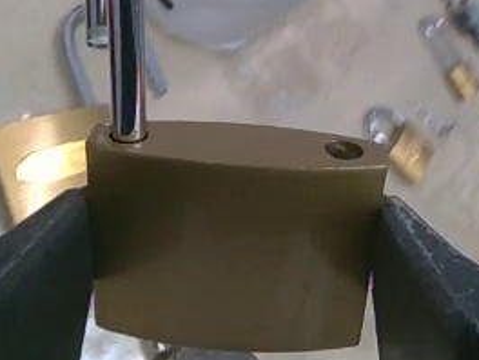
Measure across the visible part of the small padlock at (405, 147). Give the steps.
True size ≈ 5.8 cm
Edges: (368, 110), (426, 168)
Apparent size = √((426 - 368)² + (168 - 110)²) = 82 px
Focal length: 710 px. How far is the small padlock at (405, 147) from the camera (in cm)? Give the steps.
Depth = focal length × true size / apparent size = 710 × 5.8 / 82 = 50.2 cm
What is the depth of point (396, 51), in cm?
55.4
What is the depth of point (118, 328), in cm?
14.2
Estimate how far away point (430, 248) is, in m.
0.108
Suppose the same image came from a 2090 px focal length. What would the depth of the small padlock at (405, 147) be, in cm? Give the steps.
Depth = focal length × true size / apparent size = 2090 × 5.8 / 82 = 147.8 cm
